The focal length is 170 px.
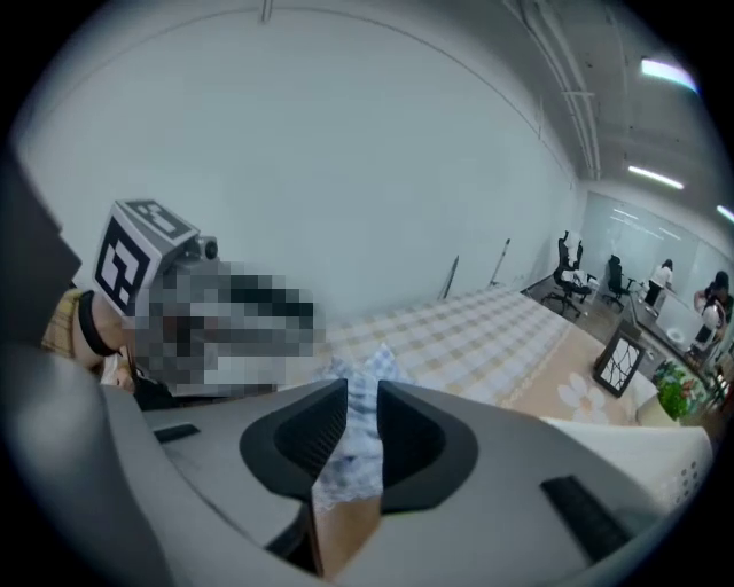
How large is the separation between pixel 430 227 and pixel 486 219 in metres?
0.642

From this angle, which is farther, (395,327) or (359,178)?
(359,178)

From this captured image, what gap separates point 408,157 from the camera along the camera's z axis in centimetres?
77.4

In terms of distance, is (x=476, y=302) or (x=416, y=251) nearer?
(x=476, y=302)

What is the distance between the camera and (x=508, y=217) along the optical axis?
1.328 metres

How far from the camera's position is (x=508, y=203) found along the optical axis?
124.6cm

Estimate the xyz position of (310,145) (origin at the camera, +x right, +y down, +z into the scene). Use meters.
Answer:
(-0.246, -0.629, 0.601)

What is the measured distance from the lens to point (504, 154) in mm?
972

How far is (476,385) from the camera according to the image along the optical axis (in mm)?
324

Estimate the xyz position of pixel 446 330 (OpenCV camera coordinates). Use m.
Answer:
(0.244, 0.125, 0.497)

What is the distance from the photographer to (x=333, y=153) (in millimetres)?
652

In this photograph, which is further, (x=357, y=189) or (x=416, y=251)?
(x=416, y=251)

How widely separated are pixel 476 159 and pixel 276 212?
51.67 inches

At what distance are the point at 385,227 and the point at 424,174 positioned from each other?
15.31 inches

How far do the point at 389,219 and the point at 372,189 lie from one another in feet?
0.612

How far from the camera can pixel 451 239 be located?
1.144m

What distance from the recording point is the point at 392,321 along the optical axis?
0.545 m

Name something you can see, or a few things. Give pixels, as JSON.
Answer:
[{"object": "cloth", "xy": [361, 443]}]
